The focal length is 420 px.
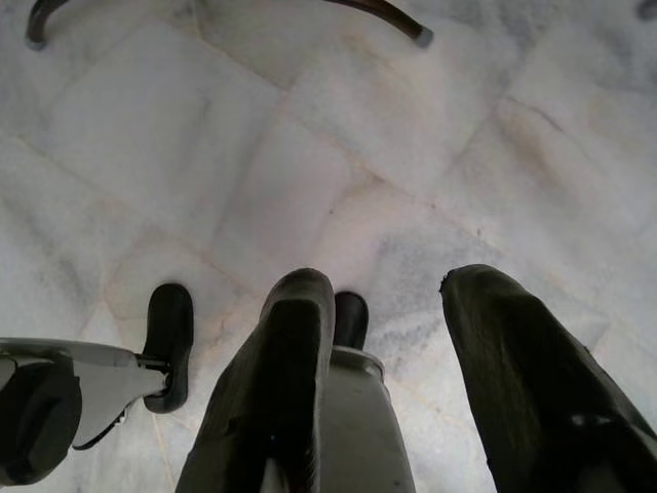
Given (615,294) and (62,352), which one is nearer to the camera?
(62,352)

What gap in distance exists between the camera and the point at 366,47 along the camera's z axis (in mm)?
649

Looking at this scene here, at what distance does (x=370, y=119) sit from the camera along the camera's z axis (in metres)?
0.649

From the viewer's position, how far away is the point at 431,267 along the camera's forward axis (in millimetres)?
639

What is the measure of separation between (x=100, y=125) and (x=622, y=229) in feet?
2.753

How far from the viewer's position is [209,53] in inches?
26.28

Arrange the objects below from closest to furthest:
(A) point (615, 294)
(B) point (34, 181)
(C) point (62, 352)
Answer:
(C) point (62, 352) < (A) point (615, 294) < (B) point (34, 181)

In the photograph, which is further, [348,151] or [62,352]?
[348,151]

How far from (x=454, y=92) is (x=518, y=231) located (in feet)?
0.773

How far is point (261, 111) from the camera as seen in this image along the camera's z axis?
2.165 feet

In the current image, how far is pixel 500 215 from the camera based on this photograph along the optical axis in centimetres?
63.6

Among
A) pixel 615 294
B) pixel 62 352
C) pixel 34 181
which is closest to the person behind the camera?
pixel 62 352

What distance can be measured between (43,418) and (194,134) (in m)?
0.465

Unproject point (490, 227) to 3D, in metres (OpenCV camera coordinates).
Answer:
(0.248, -0.023, 0.636)

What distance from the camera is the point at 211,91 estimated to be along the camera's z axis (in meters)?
0.666

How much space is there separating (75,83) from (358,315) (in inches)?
23.52

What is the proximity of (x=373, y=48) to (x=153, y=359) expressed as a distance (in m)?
0.561

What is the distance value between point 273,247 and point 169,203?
182mm

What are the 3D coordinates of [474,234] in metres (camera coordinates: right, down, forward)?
(0.225, -0.012, 0.637)

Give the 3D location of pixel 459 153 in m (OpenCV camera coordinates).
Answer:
(0.203, -0.137, 0.641)

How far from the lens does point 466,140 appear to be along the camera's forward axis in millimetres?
640

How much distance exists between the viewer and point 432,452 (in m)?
0.631
